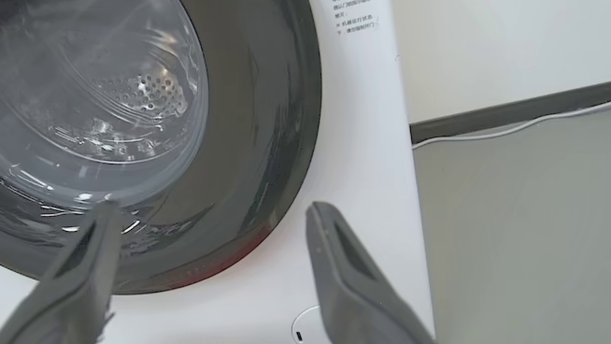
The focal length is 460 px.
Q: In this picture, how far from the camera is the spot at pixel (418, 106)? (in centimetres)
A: 90.6 centimetres
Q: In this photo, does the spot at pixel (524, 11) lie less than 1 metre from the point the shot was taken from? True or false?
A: True
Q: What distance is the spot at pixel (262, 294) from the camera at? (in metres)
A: 0.537 metres
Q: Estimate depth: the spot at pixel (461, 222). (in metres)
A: 0.778 metres
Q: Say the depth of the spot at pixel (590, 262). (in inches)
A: 26.8 inches
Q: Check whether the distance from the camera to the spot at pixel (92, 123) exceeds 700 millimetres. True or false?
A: False
